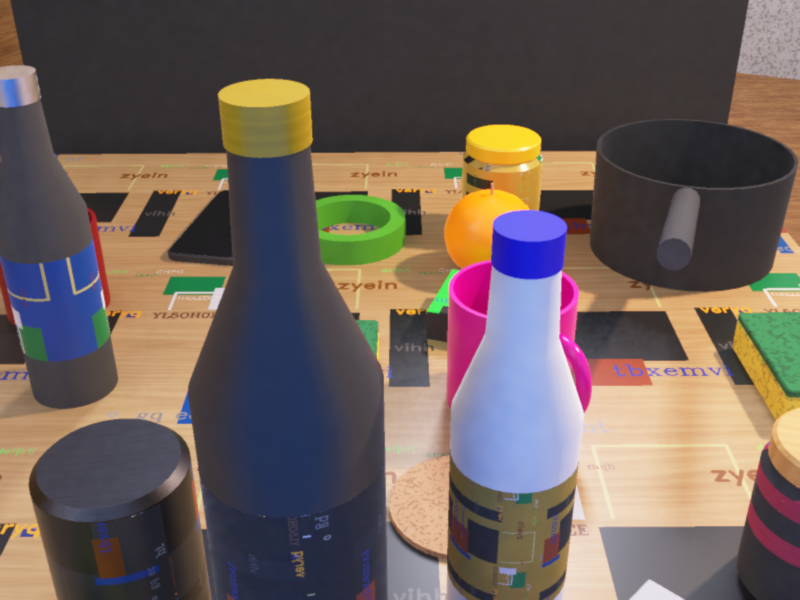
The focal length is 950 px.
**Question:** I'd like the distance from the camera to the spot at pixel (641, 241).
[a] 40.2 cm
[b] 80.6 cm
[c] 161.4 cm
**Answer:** b

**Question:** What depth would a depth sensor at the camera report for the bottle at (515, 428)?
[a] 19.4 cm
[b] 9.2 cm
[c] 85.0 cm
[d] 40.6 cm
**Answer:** d

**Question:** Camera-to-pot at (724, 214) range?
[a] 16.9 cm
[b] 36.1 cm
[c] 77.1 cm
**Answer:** c

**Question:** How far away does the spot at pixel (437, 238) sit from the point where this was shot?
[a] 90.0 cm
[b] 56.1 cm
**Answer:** a

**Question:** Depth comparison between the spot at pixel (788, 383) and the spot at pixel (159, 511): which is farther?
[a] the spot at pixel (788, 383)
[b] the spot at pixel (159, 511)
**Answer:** a

